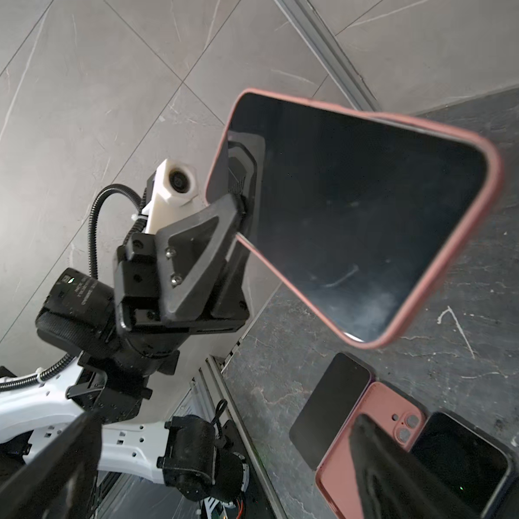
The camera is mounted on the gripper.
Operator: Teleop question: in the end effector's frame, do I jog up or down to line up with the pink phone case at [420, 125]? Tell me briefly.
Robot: Move up.
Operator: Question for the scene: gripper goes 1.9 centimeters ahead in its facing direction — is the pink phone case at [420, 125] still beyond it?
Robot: yes
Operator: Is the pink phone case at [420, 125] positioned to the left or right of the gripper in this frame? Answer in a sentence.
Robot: The side of the gripper that the pink phone case at [420, 125] is on is the right.
